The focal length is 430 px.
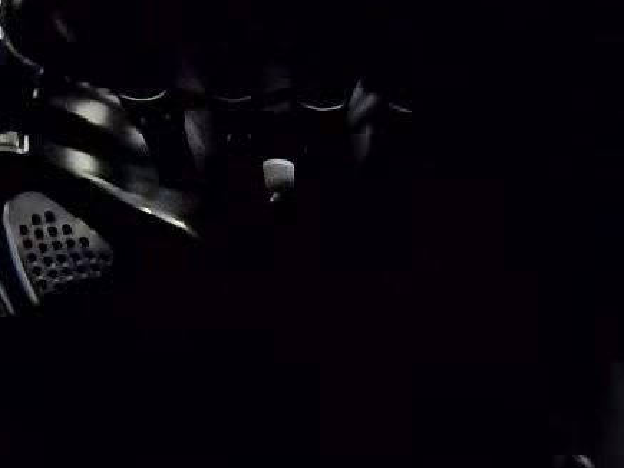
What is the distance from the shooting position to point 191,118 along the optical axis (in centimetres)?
21.0

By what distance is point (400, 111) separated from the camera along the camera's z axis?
96mm

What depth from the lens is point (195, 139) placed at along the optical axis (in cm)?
21.8

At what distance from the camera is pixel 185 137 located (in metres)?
0.22

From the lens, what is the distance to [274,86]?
0.15m

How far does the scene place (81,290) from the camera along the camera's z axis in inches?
9.51

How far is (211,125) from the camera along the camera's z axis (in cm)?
21.0
